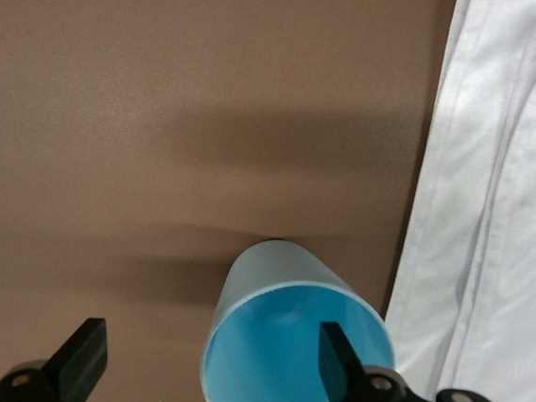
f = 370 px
If the photo were mistakenly rotated 180 degrees and then flipped left-to-right, which side of centre would the white cloth at (461, 316) be on, left or right? right
If this photo were mirrored side-to-side, on which side of centre would the white cloth at (461, 316) be: left or right? left
